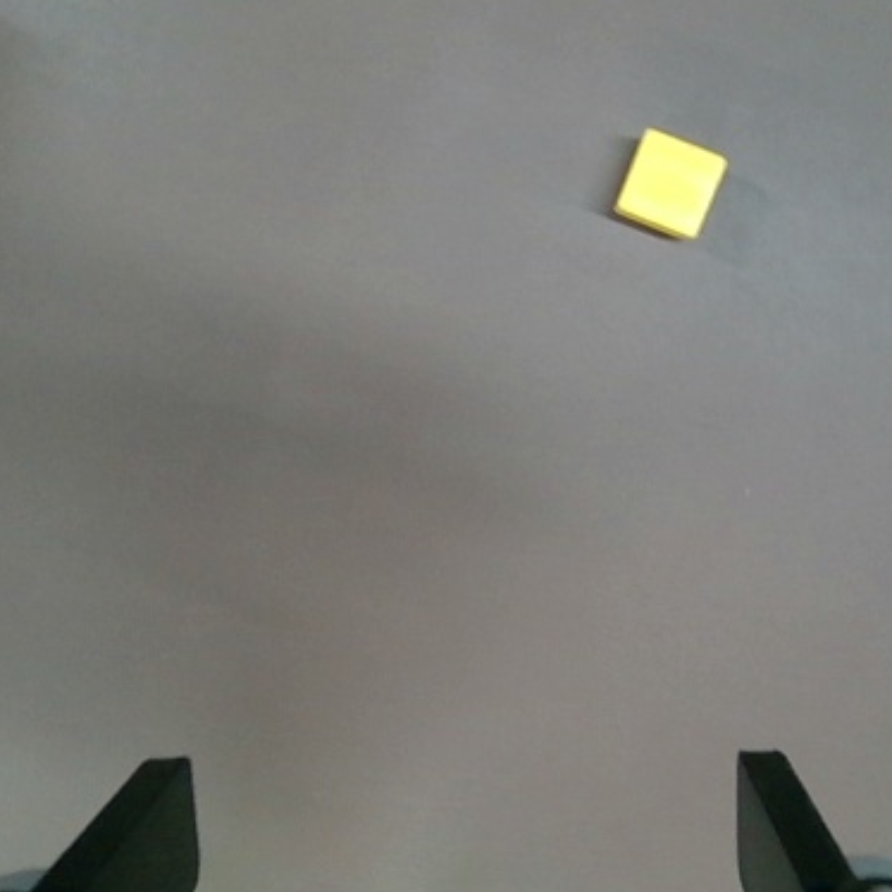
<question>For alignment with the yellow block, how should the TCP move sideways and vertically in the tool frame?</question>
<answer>right 3.8 inches, up 6.4 inches</answer>
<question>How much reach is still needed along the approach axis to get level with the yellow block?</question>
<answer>approximately 15.1 inches</answer>
